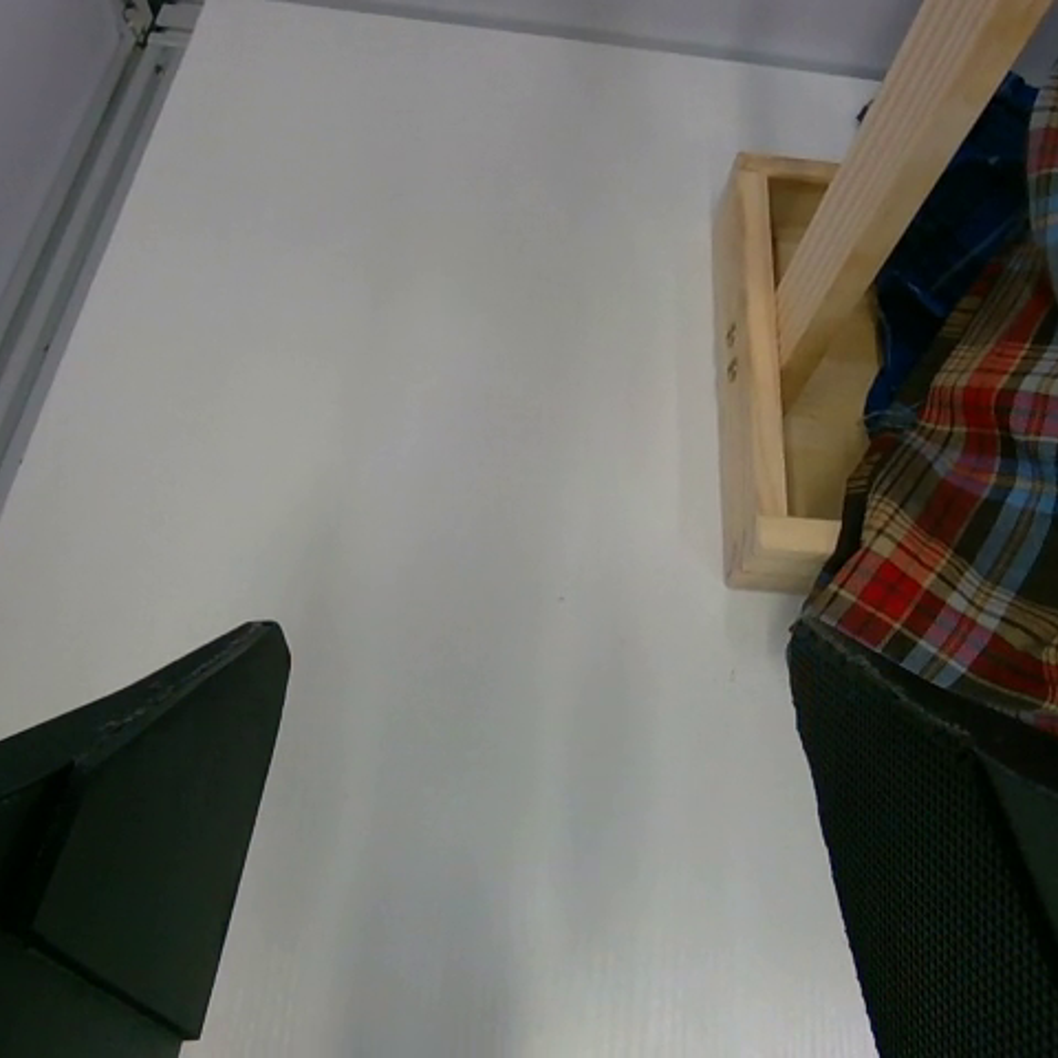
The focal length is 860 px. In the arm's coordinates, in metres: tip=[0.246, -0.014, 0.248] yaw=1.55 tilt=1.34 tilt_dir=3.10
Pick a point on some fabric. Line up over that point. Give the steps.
Fabric: at (1023, 560)
Spot straight below the gripper: (487, 832)
Error right in the picture ~ 0.216 m
Error up in the picture ~ 0.099 m
Picture right, in the arm's axes = (cos(yaw), sin(yaw)) = (cos(1.55), sin(1.55)) = (0.021, 1.000)
Picture up, in the arm's axes = (-sin(yaw), cos(yaw)) = (-1.000, 0.021)
Move = error right * picture right + error up * picture up = 0.216 * (0.021, 1.000) + 0.099 * (-1.000, 0.021) = (-0.094, 0.218) m
Target = tip + move = (0.246, -0.014) + (-0.094, 0.218) = (0.152, 0.204) m
Distance to move = sqrt((-0.094)**2 + 0.218**2) = 0.237 m
Lined up already (within 0.02 m)? 0.237 >= 0.02, so no
